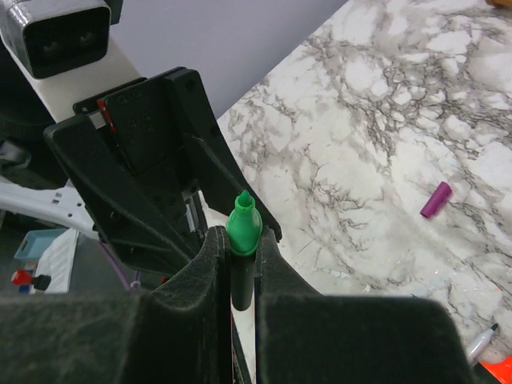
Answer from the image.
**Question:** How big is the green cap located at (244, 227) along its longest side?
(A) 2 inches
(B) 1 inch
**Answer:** B

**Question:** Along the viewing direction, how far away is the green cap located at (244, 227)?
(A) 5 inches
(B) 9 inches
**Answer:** A

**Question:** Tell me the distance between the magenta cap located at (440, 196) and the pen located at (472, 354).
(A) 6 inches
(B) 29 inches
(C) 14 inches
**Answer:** C

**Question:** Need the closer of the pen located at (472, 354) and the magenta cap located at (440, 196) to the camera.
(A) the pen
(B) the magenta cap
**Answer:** A

